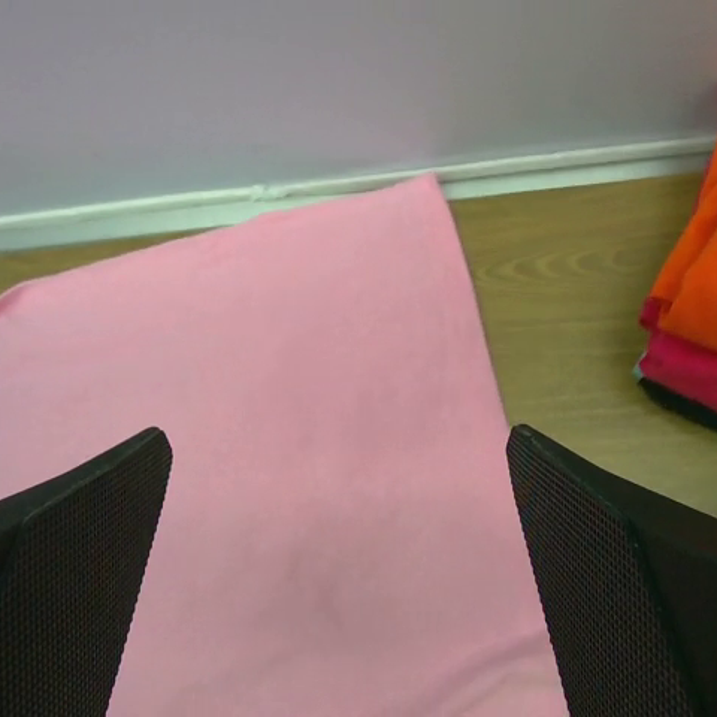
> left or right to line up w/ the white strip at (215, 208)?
left
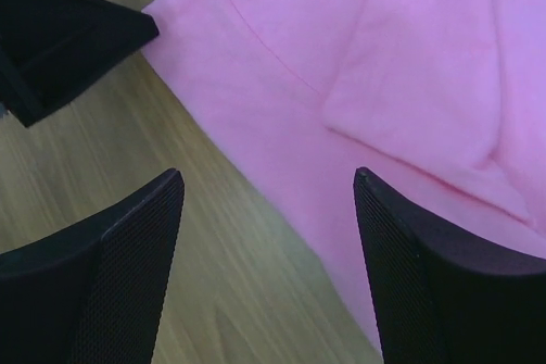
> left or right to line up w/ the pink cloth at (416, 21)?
right
